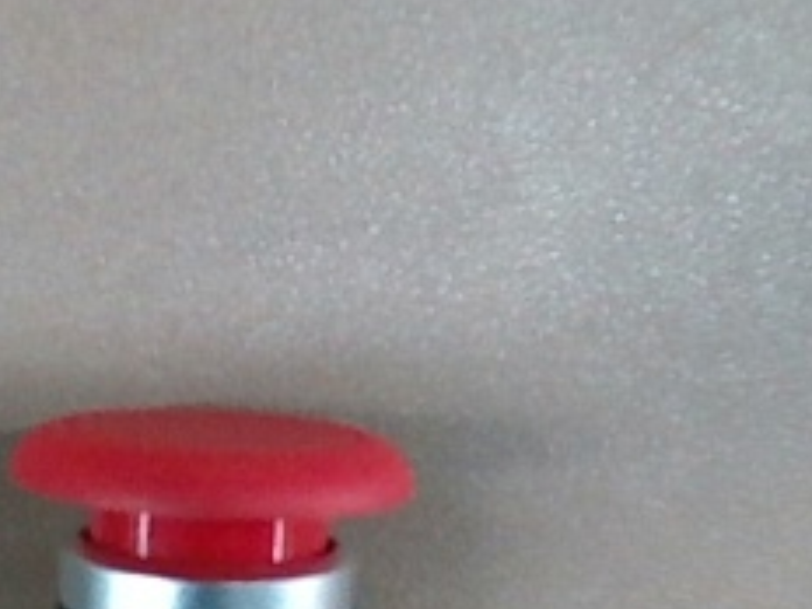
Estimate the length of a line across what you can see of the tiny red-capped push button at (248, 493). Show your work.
Real size ≈ 3.8 cm
Opposite edges: (18, 482), (402, 502)
Size in the image = √((402 - 18)² + (502 - 482)²) = 385 px
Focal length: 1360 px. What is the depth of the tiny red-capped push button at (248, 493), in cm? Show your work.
Distance = focal length × real size / size in the image = 1360 × 3.8 / 385 = 13.4 cm
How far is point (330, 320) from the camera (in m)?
0.15
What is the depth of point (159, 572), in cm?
12.8
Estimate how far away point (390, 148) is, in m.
0.15
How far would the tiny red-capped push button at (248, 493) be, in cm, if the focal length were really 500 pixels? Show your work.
Distance = focal length × real size / size in the image = 500 × 3.8 / 385 = 4.9 cm
